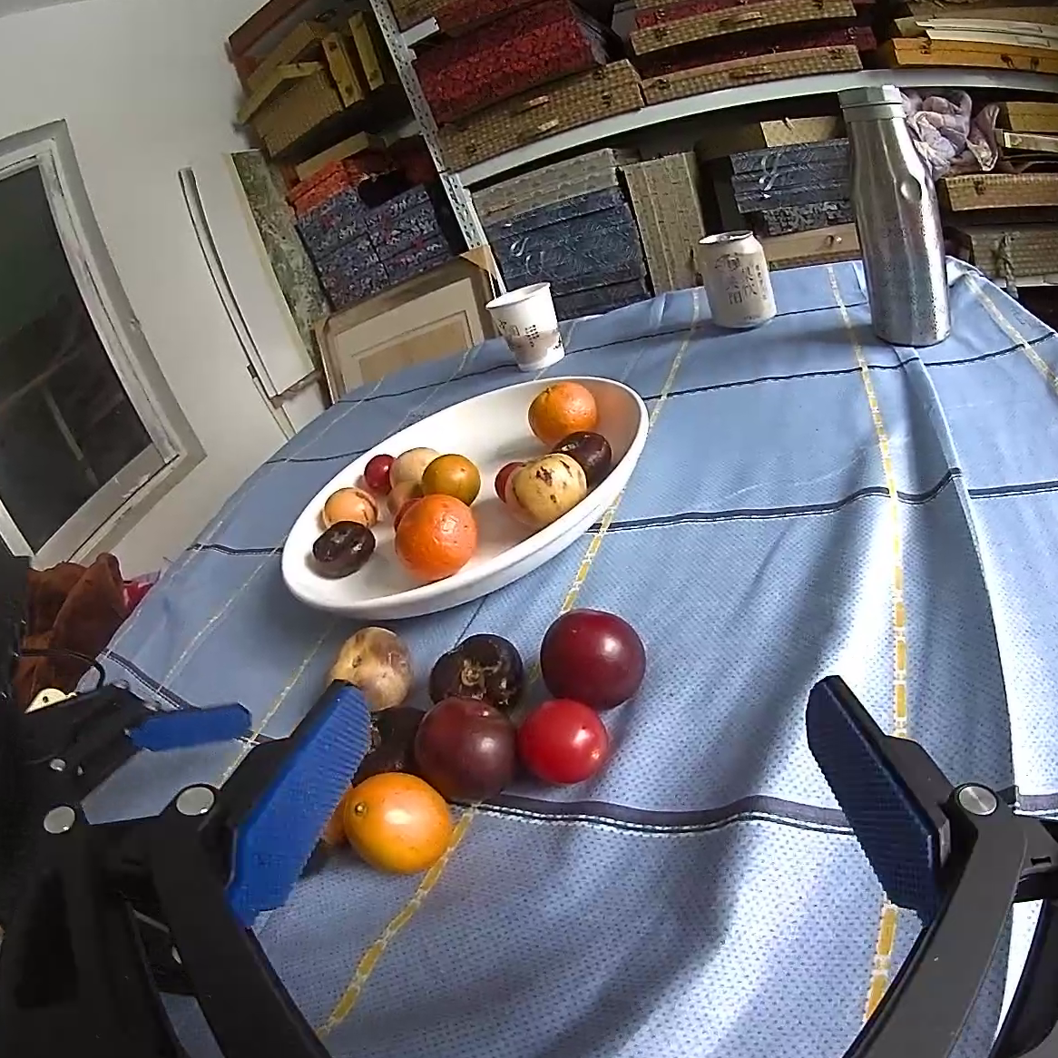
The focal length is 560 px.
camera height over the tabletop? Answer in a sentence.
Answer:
The camera is 0.171 m above the tabletop.
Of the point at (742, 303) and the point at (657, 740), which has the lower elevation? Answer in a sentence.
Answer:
The one that's lower is the point at (657, 740).
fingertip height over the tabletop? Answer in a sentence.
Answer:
To bring its tips level with the tabletop, the hand must descend 0.071 m.
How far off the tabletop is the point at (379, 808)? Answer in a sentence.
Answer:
Measured up from the tabletop, the point at (379, 808) is at 0.035 m.
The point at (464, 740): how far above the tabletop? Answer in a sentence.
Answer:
Relative to the tabletop, the height of the point at (464, 740) is 0.030 m.
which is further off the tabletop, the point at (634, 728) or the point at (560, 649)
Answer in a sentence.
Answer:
Of the point at (634, 728) and the point at (560, 649), the point at (560, 649) is higher.
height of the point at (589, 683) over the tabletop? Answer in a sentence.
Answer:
The point at (589, 683) is 0.020 m above the tabletop.
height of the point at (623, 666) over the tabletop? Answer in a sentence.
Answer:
The point at (623, 666) is 0.020 m above the tabletop.
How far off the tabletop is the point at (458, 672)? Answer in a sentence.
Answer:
Relative to the tabletop, the height of the point at (458, 672) is 0.020 m.
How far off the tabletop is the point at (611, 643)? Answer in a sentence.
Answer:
The point at (611, 643) is 0.027 m above the tabletop.
